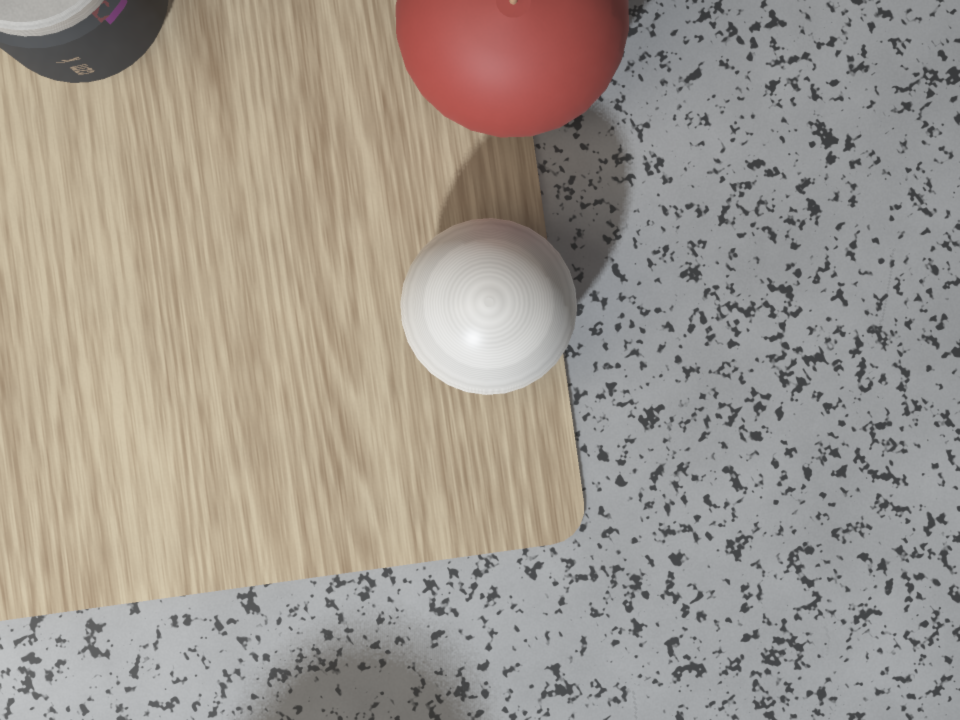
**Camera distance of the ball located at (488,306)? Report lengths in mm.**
701 mm

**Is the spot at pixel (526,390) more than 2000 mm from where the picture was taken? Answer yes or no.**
No

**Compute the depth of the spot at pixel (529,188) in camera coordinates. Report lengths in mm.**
759 mm

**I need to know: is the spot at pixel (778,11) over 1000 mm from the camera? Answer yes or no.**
No

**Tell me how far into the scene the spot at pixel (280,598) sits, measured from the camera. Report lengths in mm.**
758 mm

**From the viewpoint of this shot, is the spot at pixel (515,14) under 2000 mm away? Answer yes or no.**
Yes

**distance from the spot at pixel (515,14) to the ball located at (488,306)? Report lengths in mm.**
90 mm

